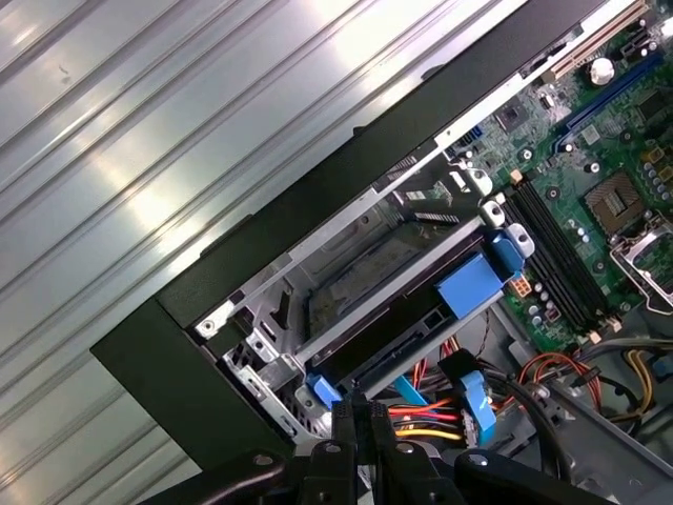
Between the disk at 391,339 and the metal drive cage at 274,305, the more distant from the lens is the metal drive cage.
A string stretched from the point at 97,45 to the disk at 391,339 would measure 0.308 m.
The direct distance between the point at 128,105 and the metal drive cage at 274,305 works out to 0.209 m.
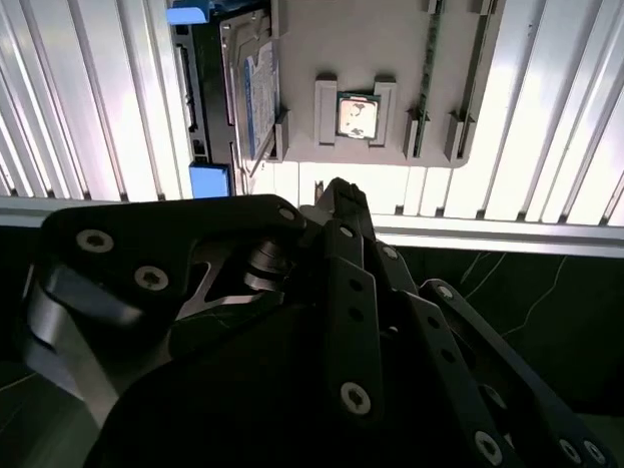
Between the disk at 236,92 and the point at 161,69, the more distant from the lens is the point at 161,69.
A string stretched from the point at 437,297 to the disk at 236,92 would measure 0.143 m.
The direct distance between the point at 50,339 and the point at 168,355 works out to 0.023 m.
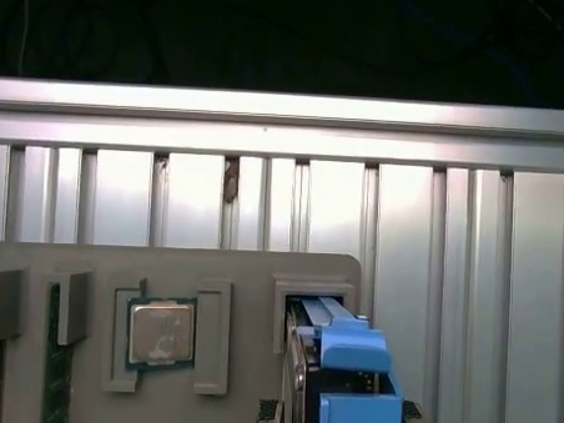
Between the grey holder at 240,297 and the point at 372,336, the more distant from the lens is the grey holder at 240,297.
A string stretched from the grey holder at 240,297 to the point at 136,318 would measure 0.055 m.
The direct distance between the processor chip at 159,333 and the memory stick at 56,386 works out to 0.056 m.
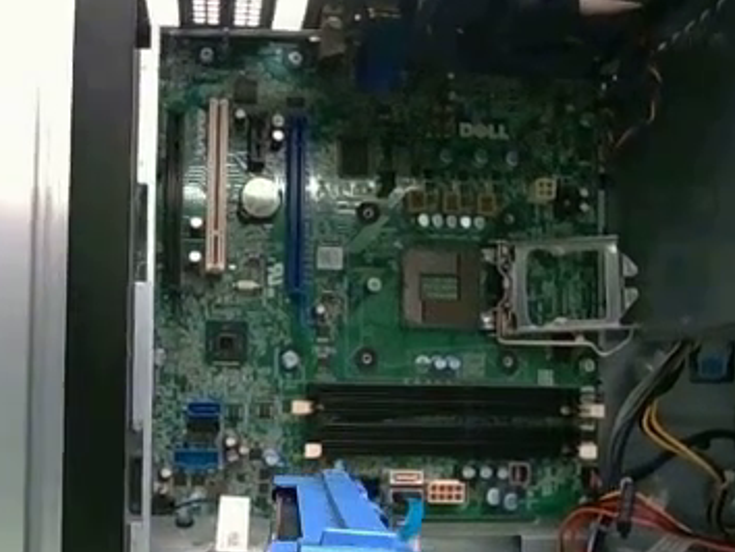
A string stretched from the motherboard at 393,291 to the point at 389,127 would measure 0.086 m.
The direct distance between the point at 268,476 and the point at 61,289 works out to 0.145 m.
